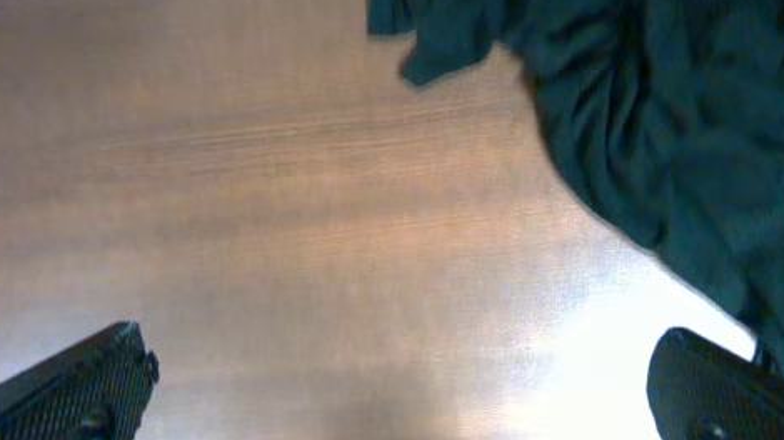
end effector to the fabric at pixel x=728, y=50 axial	35 centimeters.
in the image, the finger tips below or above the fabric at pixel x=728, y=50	Below.
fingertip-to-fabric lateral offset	25 centimeters to the right.
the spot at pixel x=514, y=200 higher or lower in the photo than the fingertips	Higher.
